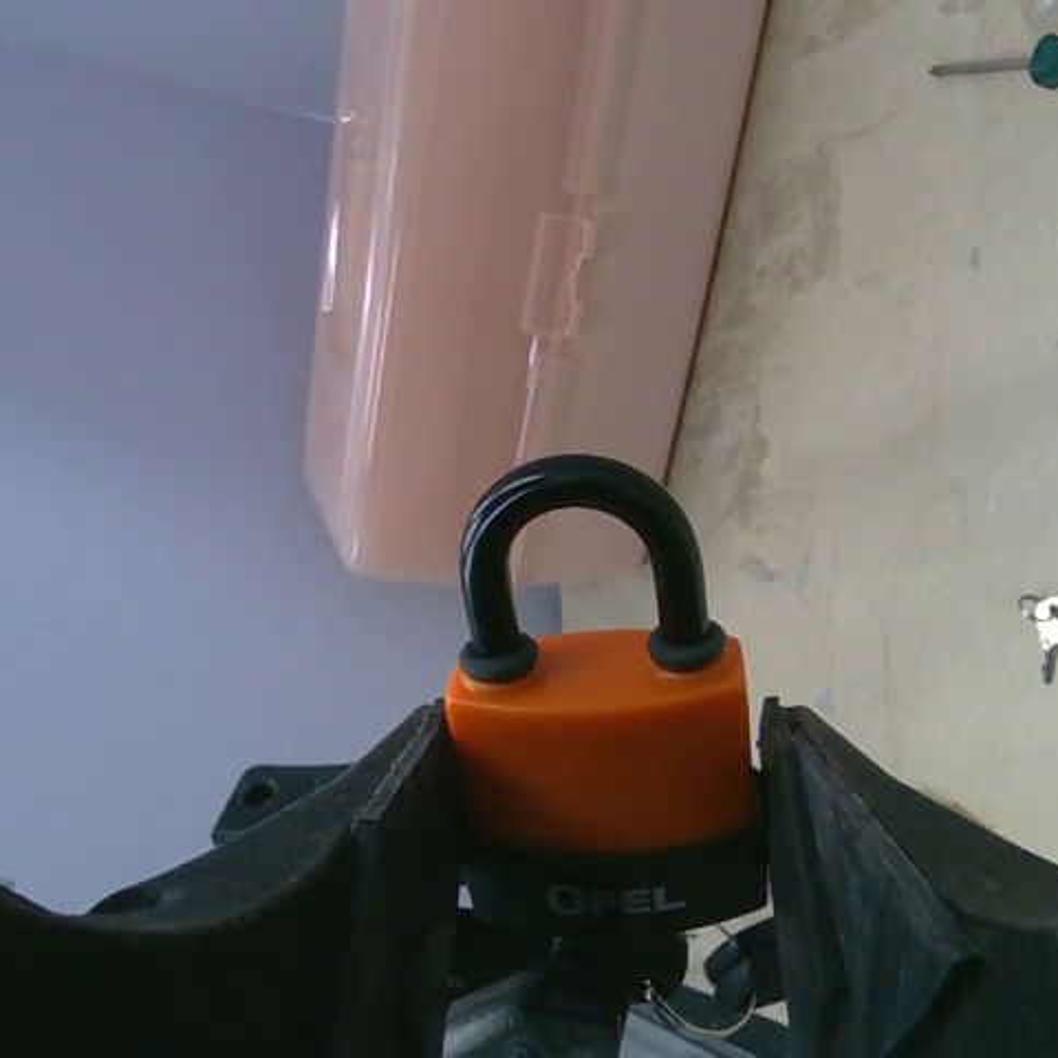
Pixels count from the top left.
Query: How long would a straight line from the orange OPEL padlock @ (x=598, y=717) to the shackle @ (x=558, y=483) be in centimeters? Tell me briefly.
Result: Roughly 3.1 centimetres.
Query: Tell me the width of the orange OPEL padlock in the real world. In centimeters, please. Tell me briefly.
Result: 4.0 centimetres wide.
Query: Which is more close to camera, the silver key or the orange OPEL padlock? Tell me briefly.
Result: The orange OPEL padlock is in front.
